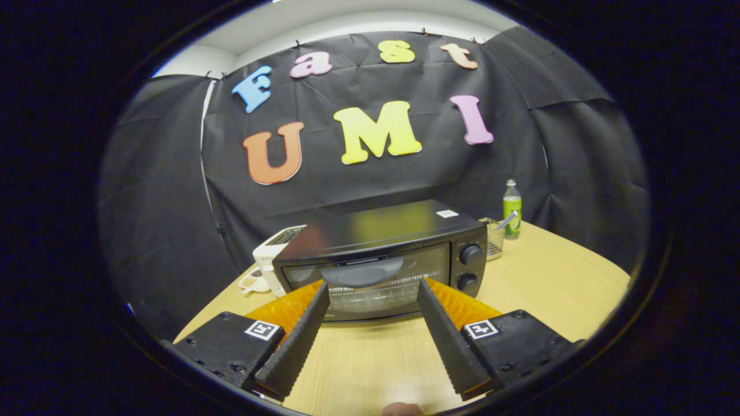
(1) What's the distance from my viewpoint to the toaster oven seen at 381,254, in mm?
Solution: approximately 226 millimetres
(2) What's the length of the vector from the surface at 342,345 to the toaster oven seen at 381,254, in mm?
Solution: approximately 197 millimetres
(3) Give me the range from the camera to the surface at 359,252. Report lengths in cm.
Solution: approximately 22.4 centimetres
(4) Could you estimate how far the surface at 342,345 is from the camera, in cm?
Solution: approximately 21.8 centimetres
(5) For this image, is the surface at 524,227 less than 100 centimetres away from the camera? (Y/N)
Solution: Y
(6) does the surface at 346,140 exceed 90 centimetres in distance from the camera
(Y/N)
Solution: N
